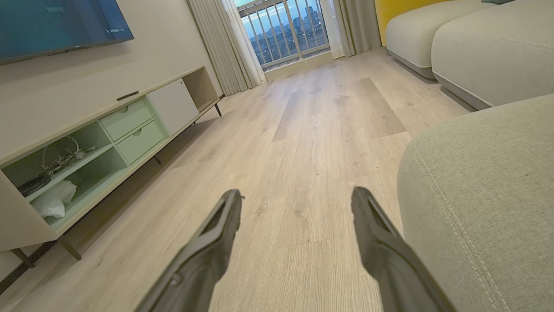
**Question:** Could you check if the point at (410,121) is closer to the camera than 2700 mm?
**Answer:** Yes

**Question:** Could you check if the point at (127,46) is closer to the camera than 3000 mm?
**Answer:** Yes

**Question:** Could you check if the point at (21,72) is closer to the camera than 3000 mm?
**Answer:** Yes

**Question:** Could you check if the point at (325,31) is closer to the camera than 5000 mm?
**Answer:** Yes

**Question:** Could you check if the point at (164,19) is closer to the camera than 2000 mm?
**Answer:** No

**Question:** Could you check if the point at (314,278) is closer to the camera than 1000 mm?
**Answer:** Yes

